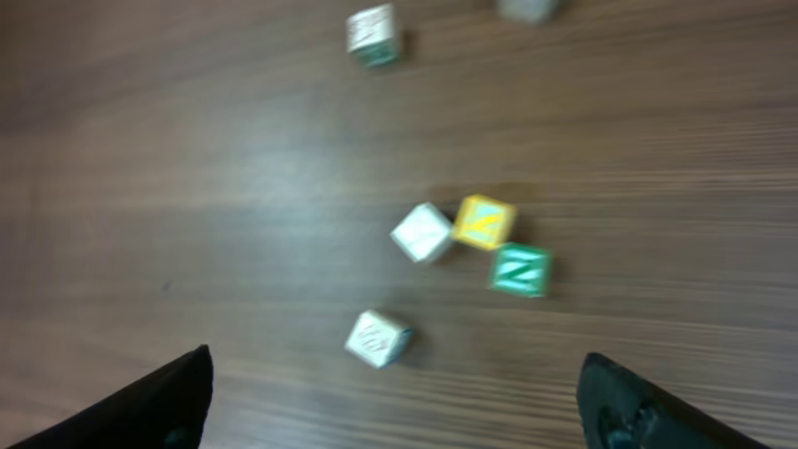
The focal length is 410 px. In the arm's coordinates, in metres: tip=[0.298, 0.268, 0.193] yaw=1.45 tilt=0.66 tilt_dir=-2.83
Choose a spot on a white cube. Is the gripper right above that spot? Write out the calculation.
White cube: at (380, 334)
Going straight down, the gripper lands at: (484, 318)
Error right in the image ≈ -0.067 m
Error up in the image ≈ -0.011 m
Image right, in the arm's axes = (cos(yaw), sin(yaw)) = (cos(1.45), sin(1.45)) = (0.121, 0.993)
Image up, in the arm's axes = (-sin(yaw), cos(yaw)) = (-0.993, 0.121)
Move = error right * image right + error up * image up = -0.067 * (0.121, 0.993) + (-0.011) * (-0.993, 0.121) = (0.003, -0.068) m
Target = tip + move = (0.298, 0.268) + (0.003, -0.068) = (0.301, 0.200) m
Length of the move = sqrt(0.003^2 + (-0.068)^2) = 0.068 m
Lined up (within 0.02 m)? 0.068 >= 0.02, so no
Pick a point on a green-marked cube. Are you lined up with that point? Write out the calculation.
Green-marked cube: at (521, 262)
Going straight down, the gripper lands at: (484, 318)
Error right in the image ≈ 0.028 m
Error up in the image ≈ 0.038 m
Image right, in the arm's axes = (cos(yaw), sin(yaw)) = (cos(1.45), sin(1.45)) = (0.121, 0.993)
Image up, in the arm's axes = (-sin(yaw), cos(yaw)) = (-0.993, 0.121)
Move = error right * image right + error up * image up = 0.028 * (0.121, 0.993) + 0.038 * (-0.993, 0.121) = (-0.034, 0.032) m
Target = tip + move = (0.298, 0.268) + (-0.034, 0.032) = (0.264, 0.300) m
Length of the move = sqrt((-0.034)^2 + 0.032^2) = 0.047 m
Lined up (within 0.02 m)? 0.047 >= 0.02, so no
